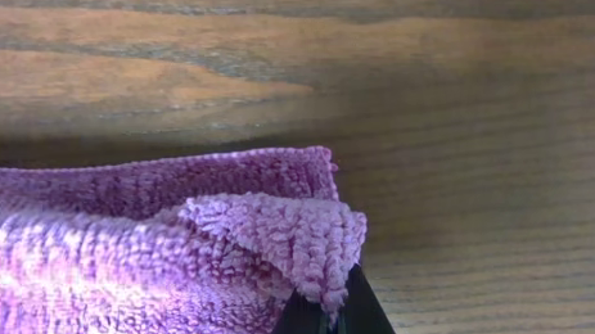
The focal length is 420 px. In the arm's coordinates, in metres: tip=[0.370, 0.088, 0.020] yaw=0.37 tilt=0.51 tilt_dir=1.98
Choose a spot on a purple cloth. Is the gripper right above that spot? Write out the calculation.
Purple cloth: at (120, 271)
Where the gripper would land: (328, 267)
Offset right in the picture ≈ -0.055 m
Offset up in the picture ≈ 0.002 m
Picture right, in the arm's axes = (cos(yaw), sin(yaw)) = (cos(0.37), sin(0.37)) = (0.932, 0.362)
Picture up, in the arm's axes = (-sin(yaw), cos(yaw)) = (-0.362, 0.932)
Move = offset right × picture right + offset up × picture up = -0.055 × (0.932, 0.362) + 0.002 × (-0.362, 0.932) = (-0.052, -0.018) m
Goal = tip + move = (0.370, 0.088) + (-0.052, -0.018) = (0.318, 0.070) m
Distance to move = √((-0.052)² + (-0.018)²) = 0.055 m
Lined up (within 0.02 m)? 0.055 ≥ 0.02, so no
